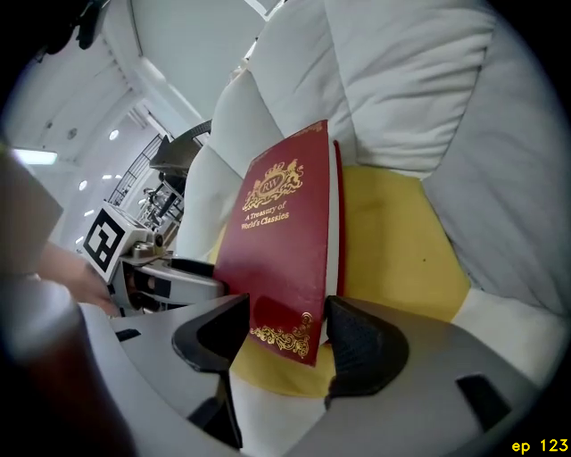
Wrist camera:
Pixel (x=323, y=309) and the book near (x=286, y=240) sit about 0.06 m from each other.
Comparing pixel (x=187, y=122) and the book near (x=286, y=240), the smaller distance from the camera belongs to the book near (x=286, y=240).
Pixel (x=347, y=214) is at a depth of 0.15 m.
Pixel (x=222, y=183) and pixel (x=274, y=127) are 0.19 m apart.
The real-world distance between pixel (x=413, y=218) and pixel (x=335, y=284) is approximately 0.11 m.
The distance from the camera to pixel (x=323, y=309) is 0.08 m.
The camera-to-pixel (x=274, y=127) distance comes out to 0.25 m.
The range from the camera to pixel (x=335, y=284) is 0.09 m.
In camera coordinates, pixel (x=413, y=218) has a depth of 0.11 m.
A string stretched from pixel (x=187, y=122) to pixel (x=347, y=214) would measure 2.33 m.
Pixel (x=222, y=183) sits 0.32 m from the camera.
